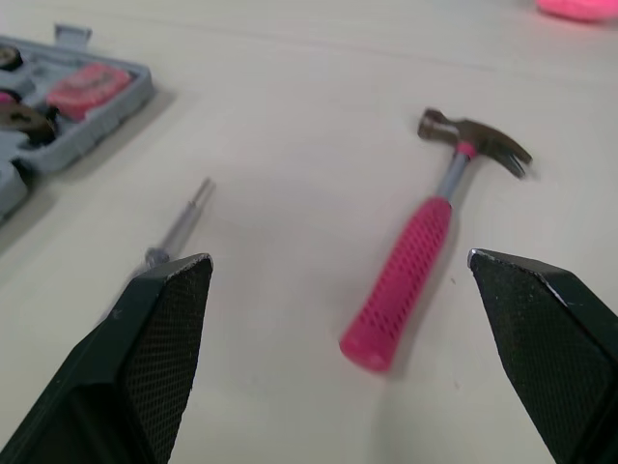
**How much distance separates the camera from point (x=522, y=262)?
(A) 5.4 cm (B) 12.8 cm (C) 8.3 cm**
C

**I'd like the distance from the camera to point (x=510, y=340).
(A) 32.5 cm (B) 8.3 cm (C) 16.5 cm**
B

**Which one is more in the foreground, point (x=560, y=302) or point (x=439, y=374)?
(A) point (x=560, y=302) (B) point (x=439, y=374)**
A

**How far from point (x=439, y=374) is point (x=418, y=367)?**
0.9 cm

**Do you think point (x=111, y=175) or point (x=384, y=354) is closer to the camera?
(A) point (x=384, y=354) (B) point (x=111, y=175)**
A

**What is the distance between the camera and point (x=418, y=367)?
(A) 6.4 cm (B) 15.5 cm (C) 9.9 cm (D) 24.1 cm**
B

